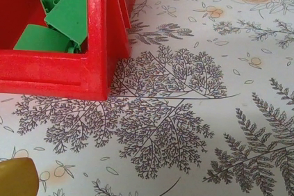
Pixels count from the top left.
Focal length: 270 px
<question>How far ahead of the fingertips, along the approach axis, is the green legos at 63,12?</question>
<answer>126 mm</answer>
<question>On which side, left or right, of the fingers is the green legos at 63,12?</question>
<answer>Left</answer>
